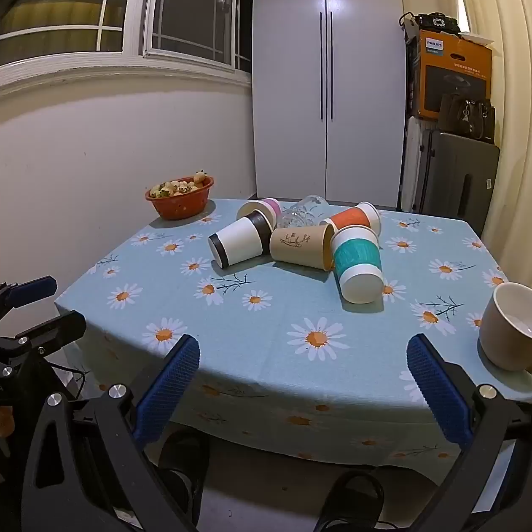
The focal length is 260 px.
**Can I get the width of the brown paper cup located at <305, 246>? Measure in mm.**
56mm

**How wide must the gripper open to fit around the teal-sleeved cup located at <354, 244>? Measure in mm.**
59mm

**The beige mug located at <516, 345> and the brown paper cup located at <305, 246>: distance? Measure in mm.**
296mm

